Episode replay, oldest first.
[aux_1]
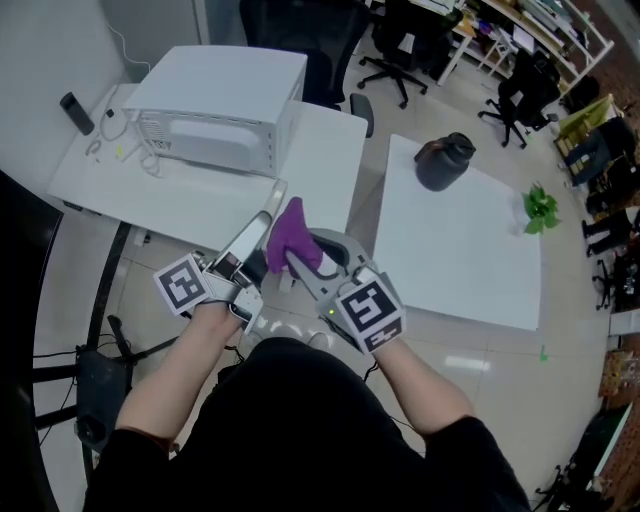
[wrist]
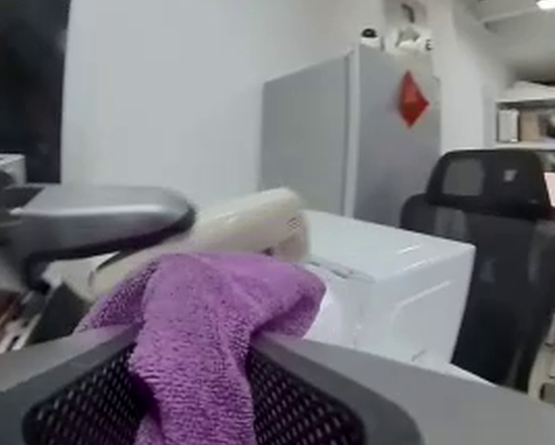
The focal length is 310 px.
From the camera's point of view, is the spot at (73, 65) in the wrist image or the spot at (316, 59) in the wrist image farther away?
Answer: The spot at (316, 59) in the wrist image.
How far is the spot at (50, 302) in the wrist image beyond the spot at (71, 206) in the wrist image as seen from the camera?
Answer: Estimated 31 millimetres.
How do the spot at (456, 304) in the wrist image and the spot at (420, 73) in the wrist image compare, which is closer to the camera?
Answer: The spot at (456, 304) in the wrist image sits closer.
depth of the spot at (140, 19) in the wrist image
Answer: Depth: 937 millimetres.
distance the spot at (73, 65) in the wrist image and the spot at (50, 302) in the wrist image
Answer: The distance is about 1071 millimetres.
